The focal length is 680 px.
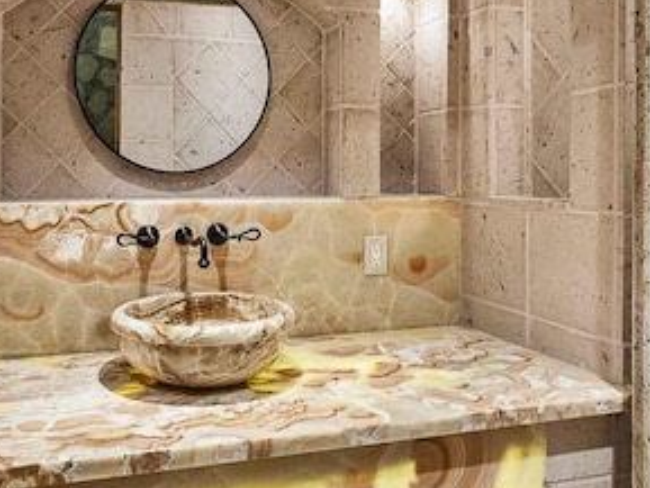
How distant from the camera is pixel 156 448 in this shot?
124 centimetres

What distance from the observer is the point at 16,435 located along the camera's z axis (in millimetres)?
1273

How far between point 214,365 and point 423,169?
4.13ft

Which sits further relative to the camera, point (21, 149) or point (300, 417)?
point (21, 149)

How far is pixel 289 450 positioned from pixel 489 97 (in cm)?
136

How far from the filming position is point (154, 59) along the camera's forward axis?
2.09 metres

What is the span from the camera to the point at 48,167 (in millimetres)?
1994

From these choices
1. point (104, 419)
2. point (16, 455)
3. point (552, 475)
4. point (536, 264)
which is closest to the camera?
point (16, 455)

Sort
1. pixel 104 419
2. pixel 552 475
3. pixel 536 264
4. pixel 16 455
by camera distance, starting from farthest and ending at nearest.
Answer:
pixel 536 264
pixel 552 475
pixel 104 419
pixel 16 455

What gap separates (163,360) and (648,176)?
3.58 ft

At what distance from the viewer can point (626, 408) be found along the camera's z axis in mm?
1699

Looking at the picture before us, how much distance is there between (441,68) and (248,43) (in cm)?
66

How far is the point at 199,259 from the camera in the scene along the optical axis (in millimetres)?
1994

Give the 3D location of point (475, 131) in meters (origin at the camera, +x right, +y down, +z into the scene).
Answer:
(0.47, -0.36, 2.25)

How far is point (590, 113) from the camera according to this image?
180 cm

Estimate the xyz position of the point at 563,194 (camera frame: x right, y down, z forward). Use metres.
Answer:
(0.70, -0.15, 2.17)

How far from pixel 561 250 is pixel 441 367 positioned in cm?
45

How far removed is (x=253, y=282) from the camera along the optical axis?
6.82ft

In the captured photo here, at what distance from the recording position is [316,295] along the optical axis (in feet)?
7.09

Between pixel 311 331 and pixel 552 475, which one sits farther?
pixel 311 331

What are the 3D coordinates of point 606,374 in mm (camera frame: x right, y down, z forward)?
(667, 312, 1776)

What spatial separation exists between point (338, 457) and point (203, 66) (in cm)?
129

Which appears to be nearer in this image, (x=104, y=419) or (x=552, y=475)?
(x=104, y=419)
